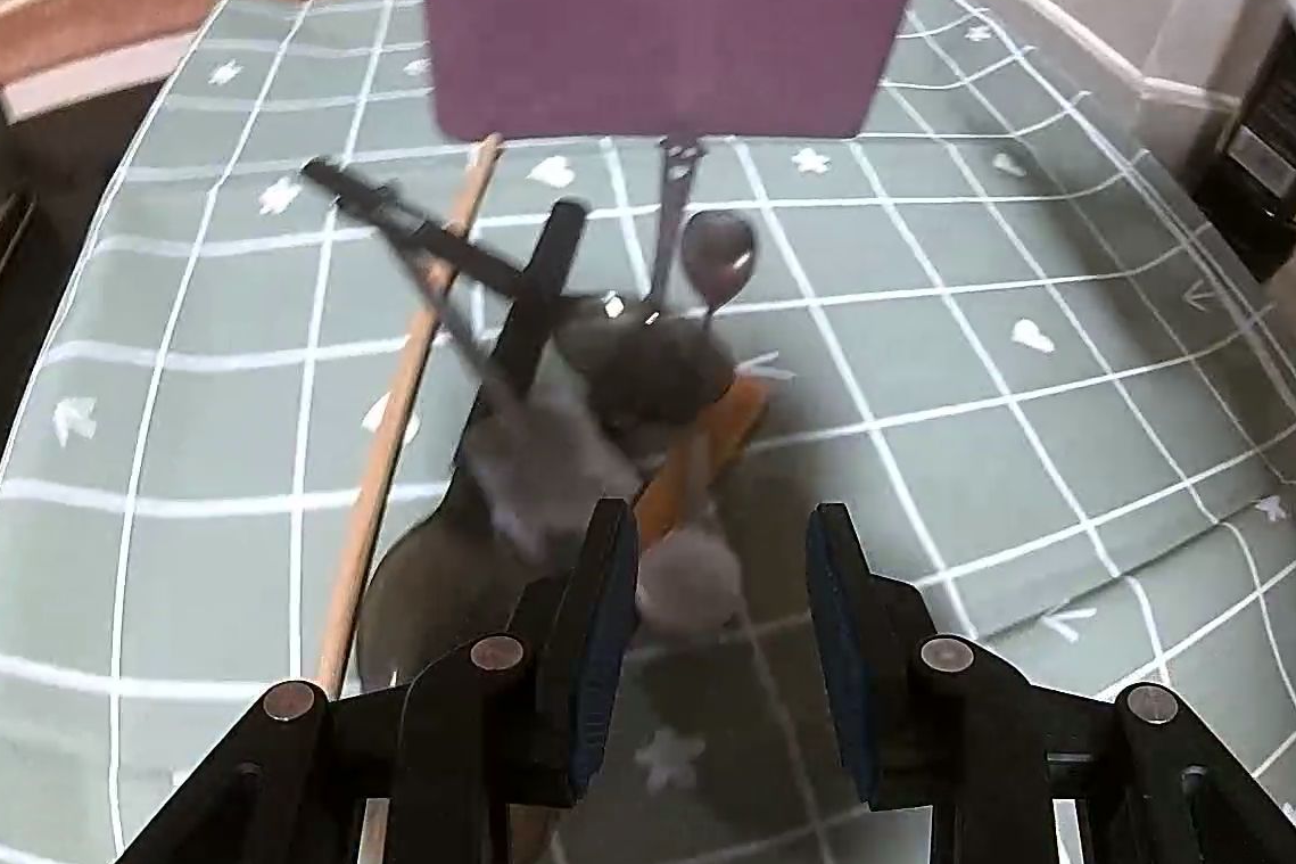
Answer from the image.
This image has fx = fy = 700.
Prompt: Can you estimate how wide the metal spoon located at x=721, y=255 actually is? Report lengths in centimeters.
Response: 2.2 cm

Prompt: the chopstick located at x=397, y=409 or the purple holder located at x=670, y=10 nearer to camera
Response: The chopstick

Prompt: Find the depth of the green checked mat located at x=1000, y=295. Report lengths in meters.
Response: 0.230 m

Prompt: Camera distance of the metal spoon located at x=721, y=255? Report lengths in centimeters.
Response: 21.7 cm

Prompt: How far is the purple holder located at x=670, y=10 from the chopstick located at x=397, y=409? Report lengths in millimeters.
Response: 155 mm

